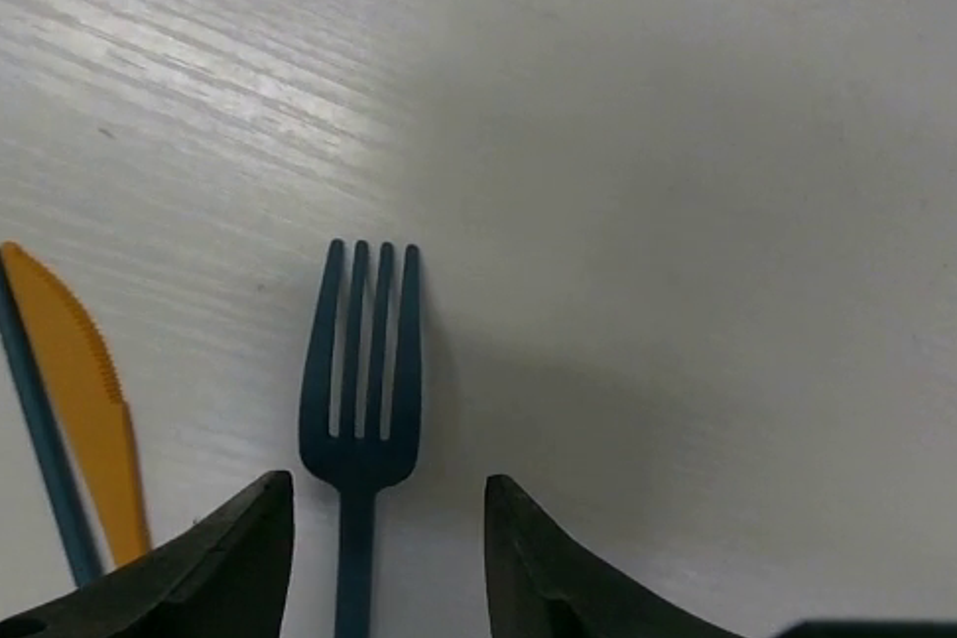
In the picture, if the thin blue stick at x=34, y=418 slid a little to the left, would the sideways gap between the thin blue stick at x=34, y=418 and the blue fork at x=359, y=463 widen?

yes

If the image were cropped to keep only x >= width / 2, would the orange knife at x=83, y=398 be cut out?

yes

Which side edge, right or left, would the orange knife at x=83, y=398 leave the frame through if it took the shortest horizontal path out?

left

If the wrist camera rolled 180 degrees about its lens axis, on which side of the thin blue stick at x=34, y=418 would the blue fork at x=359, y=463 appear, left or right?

left

